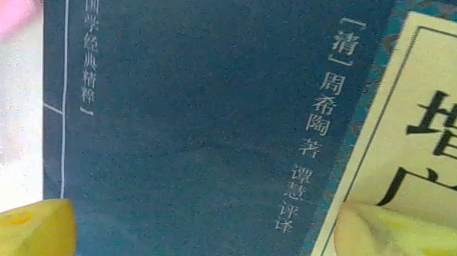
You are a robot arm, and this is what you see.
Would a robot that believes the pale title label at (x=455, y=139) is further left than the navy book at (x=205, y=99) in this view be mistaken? Yes.
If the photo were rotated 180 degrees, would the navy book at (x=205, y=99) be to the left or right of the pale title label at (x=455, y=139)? Right.
